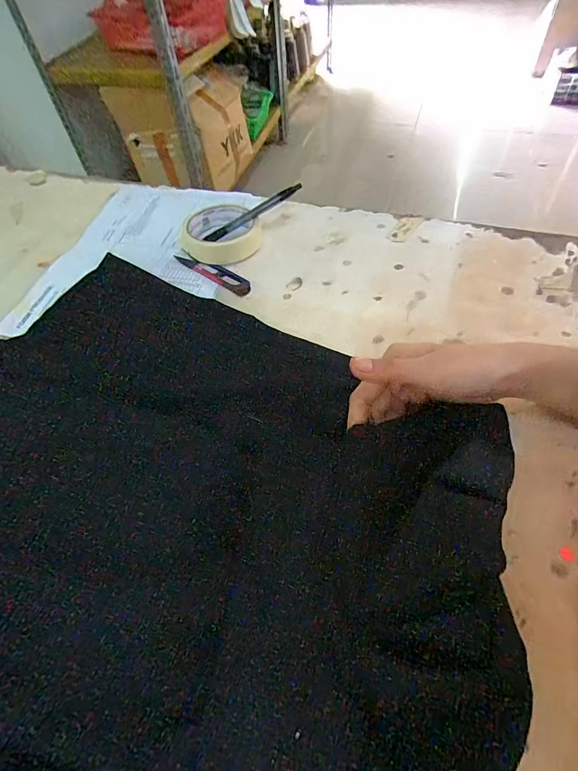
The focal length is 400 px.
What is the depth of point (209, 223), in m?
0.462
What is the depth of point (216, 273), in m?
0.453
